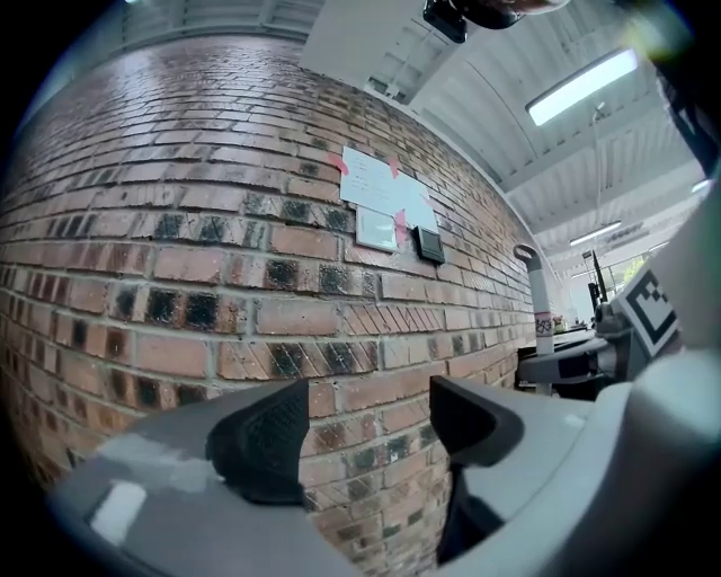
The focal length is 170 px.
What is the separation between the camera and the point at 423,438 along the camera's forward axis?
0.268 m

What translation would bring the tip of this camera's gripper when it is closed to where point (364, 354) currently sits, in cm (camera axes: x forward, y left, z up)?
(15.0, 1.0, -4.3)

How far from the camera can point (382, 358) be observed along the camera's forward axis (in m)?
0.275

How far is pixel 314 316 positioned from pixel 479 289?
511 millimetres

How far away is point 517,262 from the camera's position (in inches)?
34.42

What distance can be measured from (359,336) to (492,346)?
0.475 metres

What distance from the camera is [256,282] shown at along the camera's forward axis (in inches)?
8.36

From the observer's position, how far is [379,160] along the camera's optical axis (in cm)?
41.8

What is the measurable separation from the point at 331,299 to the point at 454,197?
669mm

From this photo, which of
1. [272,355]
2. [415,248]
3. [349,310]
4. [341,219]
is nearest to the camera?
[272,355]

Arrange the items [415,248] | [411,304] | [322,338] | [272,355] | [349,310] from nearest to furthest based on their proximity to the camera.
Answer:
[272,355] → [322,338] → [349,310] → [411,304] → [415,248]

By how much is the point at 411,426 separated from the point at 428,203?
578mm

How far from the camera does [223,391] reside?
15.9 centimetres

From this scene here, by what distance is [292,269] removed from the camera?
24.1cm

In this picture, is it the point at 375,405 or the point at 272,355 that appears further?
the point at 375,405

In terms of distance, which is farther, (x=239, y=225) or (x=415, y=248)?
(x=415, y=248)

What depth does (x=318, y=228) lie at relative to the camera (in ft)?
0.910

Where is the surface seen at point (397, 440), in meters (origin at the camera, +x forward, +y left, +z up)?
(0.245, -0.056, -0.261)

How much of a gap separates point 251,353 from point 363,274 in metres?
0.210

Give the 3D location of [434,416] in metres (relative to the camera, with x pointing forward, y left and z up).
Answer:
(0.076, -0.037, -0.066)

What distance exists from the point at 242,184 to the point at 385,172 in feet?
1.179

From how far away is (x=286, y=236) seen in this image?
24.8cm

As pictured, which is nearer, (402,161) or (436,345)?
(436,345)

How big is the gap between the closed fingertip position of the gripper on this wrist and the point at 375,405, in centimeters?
18.8

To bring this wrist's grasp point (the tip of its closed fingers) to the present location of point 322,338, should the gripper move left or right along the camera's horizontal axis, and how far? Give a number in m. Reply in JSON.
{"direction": "left", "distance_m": 0.070}

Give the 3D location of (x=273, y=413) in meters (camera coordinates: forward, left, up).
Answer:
(0.053, 0.035, -0.046)

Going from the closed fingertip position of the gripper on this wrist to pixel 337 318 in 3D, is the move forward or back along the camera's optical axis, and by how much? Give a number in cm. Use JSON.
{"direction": "forward", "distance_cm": 14.6}
